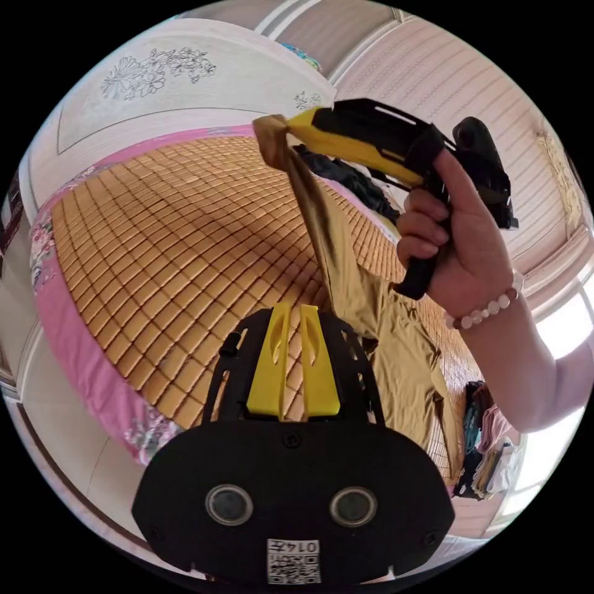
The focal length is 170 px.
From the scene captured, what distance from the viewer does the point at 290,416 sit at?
0.652 ft

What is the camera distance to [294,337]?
259 mm

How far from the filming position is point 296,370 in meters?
0.231
